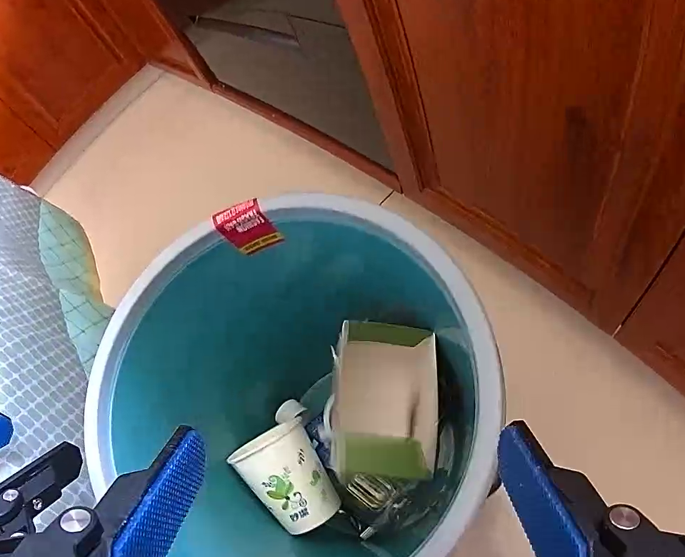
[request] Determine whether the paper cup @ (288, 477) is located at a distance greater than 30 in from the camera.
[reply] no
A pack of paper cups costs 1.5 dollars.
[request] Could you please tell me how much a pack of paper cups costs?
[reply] A pack of paper cups costs 1.5 dollars.
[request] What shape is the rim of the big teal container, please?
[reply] Round, like a circle
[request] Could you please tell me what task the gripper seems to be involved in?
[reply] Handling rubbish at a bin
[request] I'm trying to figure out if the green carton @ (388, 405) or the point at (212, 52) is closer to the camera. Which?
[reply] the green carton @ (388, 405)
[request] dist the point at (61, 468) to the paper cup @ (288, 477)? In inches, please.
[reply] 7.8 in
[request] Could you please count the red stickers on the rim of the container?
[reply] There is one red sticker on the rim.
